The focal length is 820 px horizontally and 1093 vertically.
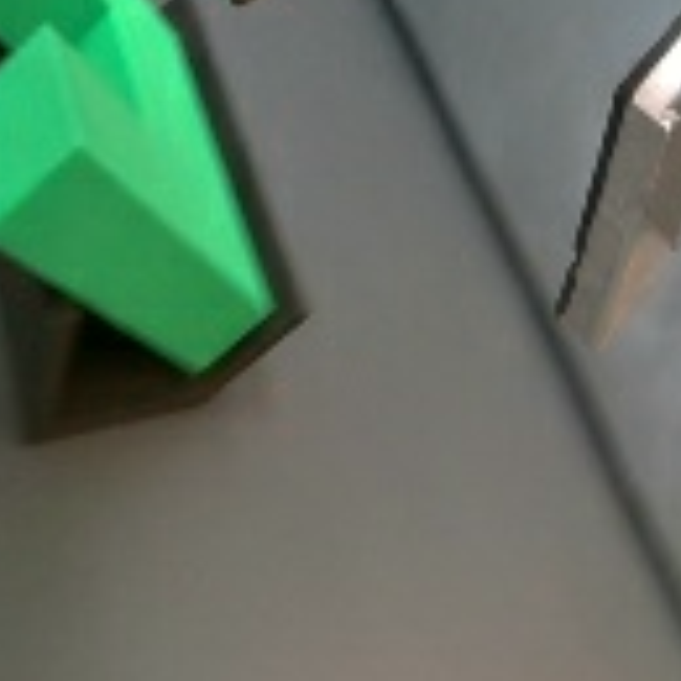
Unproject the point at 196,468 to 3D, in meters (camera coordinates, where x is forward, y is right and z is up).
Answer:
(0.270, -0.046, -0.031)

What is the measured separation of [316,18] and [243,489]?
0.711ft

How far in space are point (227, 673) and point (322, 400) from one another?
0.287 feet

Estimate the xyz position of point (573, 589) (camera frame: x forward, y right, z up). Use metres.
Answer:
(0.319, 0.090, -0.072)

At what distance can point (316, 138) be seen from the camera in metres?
0.37

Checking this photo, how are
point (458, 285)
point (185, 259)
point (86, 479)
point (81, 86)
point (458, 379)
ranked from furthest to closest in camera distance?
point (458, 285) → point (458, 379) → point (86, 479) → point (185, 259) → point (81, 86)

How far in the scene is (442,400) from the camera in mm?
333

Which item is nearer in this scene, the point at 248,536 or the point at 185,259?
the point at 185,259

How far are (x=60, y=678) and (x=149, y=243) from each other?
9.0 centimetres

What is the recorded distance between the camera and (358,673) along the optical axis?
26.3 centimetres

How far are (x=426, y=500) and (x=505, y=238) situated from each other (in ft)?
0.45

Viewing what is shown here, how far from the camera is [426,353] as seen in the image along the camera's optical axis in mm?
341

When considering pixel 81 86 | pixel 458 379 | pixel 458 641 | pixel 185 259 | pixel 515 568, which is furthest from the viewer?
pixel 458 379

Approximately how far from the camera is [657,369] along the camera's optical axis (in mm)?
358

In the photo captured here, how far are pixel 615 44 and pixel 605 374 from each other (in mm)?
129

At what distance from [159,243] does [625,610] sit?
0.710 ft

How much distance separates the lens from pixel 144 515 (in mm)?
254

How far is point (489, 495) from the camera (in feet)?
1.05

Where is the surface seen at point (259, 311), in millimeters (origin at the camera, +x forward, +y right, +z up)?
(266, -26, 7)

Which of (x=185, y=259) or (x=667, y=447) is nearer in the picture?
(x=185, y=259)

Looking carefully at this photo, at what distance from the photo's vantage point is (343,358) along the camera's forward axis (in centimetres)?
32.0

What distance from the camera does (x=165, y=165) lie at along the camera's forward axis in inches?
9.13

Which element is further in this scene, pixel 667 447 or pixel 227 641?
pixel 667 447
